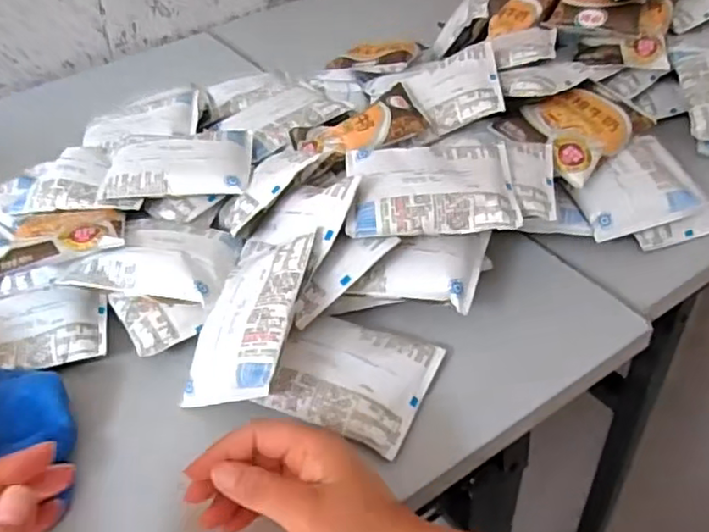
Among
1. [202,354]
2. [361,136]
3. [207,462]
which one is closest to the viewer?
[207,462]

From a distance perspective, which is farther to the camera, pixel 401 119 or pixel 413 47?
pixel 413 47

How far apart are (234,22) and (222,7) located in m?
0.028

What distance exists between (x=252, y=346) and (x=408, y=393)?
11.3 centimetres

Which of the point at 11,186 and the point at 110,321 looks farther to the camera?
the point at 11,186

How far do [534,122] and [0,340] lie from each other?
0.487 m

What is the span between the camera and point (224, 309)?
1.590 feet

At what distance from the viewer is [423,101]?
0.610 meters

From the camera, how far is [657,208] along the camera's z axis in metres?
0.558

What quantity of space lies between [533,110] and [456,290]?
21.6 centimetres

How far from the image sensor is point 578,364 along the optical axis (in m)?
0.498

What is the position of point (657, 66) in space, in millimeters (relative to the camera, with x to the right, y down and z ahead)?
(322, -212, 685)

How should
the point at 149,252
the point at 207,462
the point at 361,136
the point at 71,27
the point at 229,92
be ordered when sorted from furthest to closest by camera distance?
the point at 71,27, the point at 229,92, the point at 361,136, the point at 149,252, the point at 207,462

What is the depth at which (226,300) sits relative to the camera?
494 millimetres

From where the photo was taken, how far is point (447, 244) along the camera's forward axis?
1.693ft

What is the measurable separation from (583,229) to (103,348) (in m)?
0.407

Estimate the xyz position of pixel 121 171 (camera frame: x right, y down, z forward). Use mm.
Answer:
(-208, -85, 589)

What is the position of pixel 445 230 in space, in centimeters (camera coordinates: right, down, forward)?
(6.8, -2.6, 48.9)

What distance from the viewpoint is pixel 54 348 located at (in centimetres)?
51.1

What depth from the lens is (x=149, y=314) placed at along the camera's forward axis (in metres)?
0.522

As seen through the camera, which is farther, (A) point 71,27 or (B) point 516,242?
(A) point 71,27

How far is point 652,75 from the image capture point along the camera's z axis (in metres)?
0.710

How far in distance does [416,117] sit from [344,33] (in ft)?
1.814
